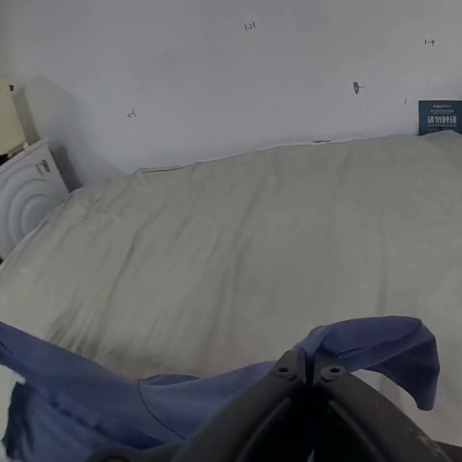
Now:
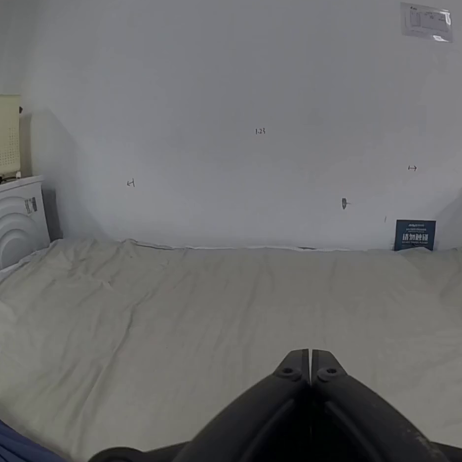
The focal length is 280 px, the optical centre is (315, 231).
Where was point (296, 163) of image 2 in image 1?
[296, 52]
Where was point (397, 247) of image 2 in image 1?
[422, 131]
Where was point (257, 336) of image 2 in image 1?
[256, 239]
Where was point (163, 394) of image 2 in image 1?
[155, 316]
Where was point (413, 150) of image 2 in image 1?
[427, 23]
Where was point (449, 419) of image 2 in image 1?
out of view
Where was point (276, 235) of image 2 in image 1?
[287, 132]
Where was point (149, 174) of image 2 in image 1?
[147, 100]
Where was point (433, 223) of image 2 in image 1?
[460, 104]
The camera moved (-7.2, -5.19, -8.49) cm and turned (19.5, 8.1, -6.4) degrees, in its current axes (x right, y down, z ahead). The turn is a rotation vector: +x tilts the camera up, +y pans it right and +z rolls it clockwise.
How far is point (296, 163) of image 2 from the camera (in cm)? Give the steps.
Same point in image 1: (296, 52)
Lens distortion: too large to triangulate
Estimated depth ≈ 108.6 cm
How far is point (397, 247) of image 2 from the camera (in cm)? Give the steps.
Same point in image 1: (422, 131)
Lens distortion: too large to triangulate
Estimated depth ≈ 116.6 cm
